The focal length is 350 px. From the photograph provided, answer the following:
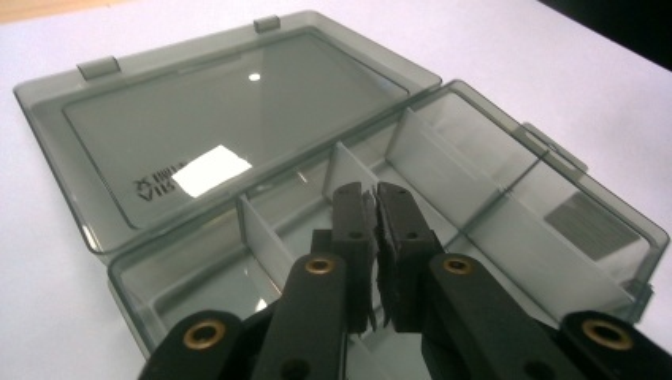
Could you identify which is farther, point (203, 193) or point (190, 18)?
point (190, 18)

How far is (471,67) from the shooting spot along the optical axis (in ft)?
0.939

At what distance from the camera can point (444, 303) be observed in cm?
6.2

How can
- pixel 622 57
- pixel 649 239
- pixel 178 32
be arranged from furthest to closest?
pixel 622 57 → pixel 178 32 → pixel 649 239

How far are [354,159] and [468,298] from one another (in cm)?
9.4

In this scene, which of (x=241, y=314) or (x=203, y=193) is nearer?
(x=241, y=314)

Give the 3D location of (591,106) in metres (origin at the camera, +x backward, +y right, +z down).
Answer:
(-0.281, 0.211, -0.069)

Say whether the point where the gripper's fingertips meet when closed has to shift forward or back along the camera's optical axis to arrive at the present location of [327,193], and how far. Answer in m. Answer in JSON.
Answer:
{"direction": "forward", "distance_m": 0.067}

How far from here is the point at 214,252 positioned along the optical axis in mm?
156

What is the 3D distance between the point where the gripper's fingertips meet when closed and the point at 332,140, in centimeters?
5.5

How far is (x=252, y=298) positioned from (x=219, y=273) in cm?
1.9

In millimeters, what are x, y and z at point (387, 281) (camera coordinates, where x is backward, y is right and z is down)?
(-78, 12, 21)

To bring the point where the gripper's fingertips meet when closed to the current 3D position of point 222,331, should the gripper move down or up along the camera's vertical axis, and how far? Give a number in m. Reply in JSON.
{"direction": "down", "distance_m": 0.016}

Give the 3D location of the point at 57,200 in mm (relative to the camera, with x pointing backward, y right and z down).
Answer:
(-159, -130, 5)

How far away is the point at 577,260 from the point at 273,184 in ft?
0.431

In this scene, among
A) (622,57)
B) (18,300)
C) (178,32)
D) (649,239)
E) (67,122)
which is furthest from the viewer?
(622,57)

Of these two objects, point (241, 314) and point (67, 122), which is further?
point (67, 122)

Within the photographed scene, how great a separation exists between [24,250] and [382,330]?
15.6 centimetres

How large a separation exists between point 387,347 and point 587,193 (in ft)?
0.421

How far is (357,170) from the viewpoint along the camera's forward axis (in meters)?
0.150

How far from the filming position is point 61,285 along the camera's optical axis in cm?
13.9

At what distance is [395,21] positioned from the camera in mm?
309

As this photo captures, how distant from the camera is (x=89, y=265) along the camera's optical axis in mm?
145

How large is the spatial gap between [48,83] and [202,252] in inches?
5.48

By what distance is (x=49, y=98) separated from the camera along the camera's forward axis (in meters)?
0.188

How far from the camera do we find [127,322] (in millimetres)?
127

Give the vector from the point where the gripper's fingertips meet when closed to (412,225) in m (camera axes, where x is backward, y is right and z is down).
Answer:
(0.034, 0.008, 0.001)
